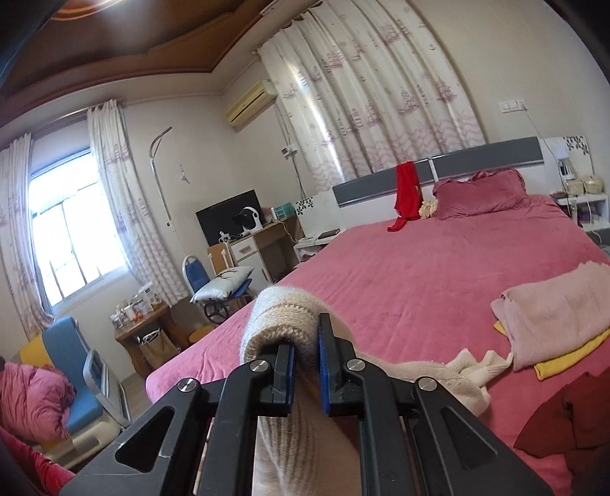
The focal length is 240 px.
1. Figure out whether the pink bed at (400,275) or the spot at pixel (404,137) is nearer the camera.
pink bed at (400,275)
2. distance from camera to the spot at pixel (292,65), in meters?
1.96
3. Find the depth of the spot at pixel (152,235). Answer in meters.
2.03
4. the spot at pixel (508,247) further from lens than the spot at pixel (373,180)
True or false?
False
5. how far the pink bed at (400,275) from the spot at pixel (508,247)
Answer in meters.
0.51
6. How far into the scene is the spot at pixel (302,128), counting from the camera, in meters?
2.29
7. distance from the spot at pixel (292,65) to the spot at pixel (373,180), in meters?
1.58
